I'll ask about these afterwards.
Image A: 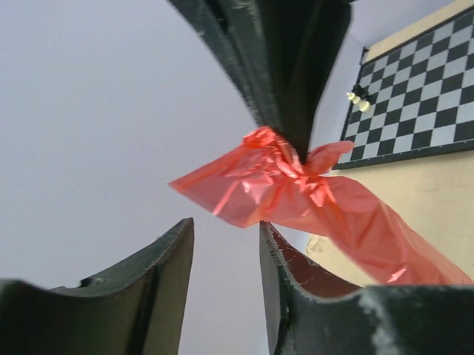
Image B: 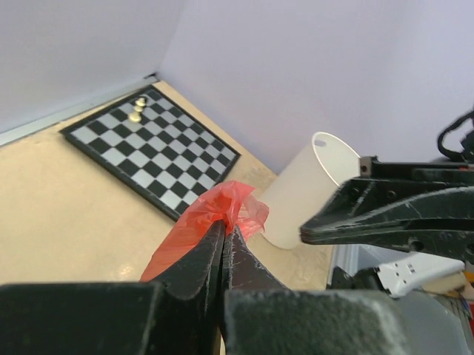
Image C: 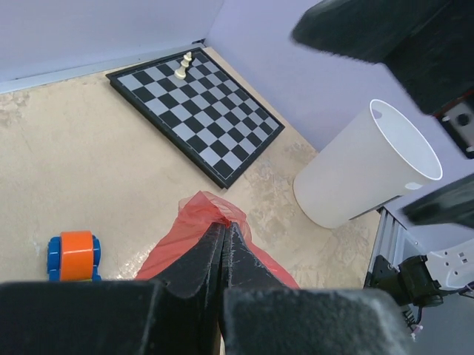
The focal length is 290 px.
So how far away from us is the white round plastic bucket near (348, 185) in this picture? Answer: About 0.563 m.
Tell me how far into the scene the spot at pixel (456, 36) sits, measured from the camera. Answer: 0.134 m or so.
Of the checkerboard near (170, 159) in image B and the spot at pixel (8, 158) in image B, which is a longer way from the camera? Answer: The checkerboard near (170, 159) in image B is further away.
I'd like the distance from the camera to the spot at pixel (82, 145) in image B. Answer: Depth: 0.560 m.
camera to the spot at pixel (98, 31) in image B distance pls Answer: It's about 0.561 m away.
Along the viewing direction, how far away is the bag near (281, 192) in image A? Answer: Estimated at 0.148 m.
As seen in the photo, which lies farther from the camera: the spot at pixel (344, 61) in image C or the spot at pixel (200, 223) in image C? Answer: The spot at pixel (344, 61) in image C is the more distant one.
